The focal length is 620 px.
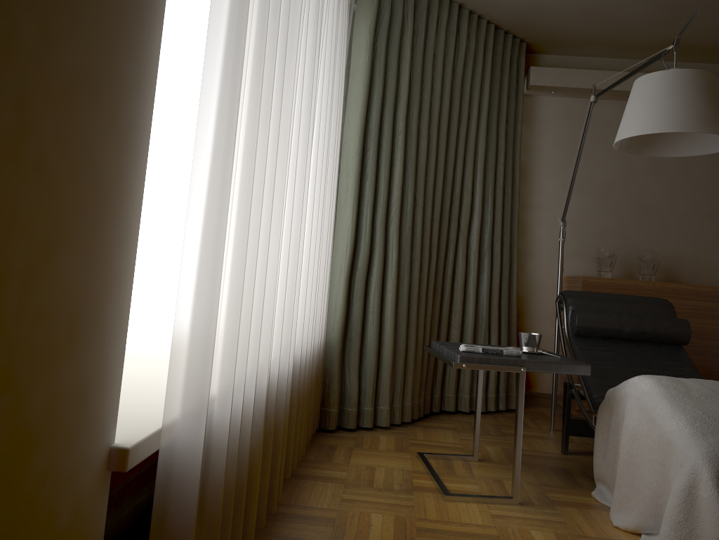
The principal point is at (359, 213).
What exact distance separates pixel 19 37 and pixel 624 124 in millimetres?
2346

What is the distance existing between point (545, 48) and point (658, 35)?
28.1 inches

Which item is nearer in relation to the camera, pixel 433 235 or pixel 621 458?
pixel 621 458

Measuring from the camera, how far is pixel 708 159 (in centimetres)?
432

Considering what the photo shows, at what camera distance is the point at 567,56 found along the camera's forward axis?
4458mm

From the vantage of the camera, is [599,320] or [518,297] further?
[518,297]

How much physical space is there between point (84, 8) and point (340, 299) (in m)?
2.43

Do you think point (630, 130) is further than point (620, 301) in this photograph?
No

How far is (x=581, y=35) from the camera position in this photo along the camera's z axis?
13.4ft

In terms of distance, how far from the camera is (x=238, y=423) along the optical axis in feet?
4.47

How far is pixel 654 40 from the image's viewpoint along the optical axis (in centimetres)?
407

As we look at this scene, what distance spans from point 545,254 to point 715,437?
2.53 metres

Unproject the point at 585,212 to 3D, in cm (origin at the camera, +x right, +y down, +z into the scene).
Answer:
(158, -1, 433)

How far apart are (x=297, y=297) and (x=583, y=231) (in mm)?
2872

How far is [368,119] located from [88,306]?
252 cm

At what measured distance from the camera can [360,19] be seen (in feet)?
10.8

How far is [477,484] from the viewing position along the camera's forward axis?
8.09 ft

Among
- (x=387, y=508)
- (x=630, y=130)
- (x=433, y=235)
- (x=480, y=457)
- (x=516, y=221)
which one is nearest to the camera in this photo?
(x=387, y=508)

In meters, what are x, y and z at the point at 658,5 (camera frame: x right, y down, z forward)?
(1.73, -1.21, 3.59)

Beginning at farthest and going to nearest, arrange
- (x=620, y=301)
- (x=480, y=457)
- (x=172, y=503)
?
1. (x=620, y=301)
2. (x=480, y=457)
3. (x=172, y=503)

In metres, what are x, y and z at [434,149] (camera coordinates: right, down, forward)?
(0.43, -0.37, 3.60)

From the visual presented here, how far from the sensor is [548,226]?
14.2ft

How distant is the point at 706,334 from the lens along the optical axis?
3.78 meters
